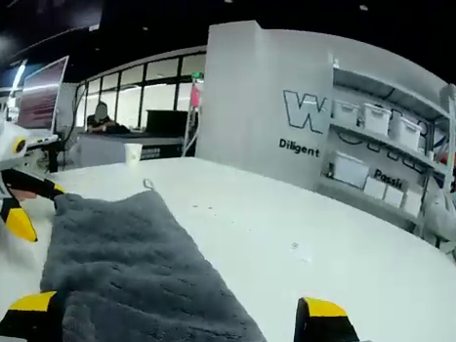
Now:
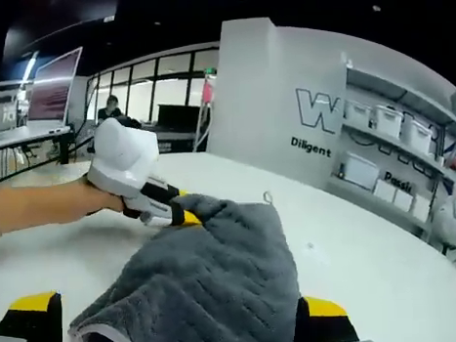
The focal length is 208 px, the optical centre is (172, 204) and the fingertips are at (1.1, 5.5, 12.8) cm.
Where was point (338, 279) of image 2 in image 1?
[324, 278]
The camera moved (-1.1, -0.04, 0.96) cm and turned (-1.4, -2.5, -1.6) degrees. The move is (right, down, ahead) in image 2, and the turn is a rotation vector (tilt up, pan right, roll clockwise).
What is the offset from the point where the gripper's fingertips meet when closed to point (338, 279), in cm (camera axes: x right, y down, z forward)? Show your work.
Match in image 1: (324, 278)
Lens distortion: too large to triangulate
Estimated depth ≈ 22.6 cm
Right of the camera ≈ 25.4 cm
Down from the camera ≈ 11.5 cm
Offset = (right, down, depth) - fingertips = (25.4, 11.5, 22.6) - (1.1, 5.5, 12.8) = (24.3, 6.0, 9.8) cm
Would closing now pinch that exact spot? no
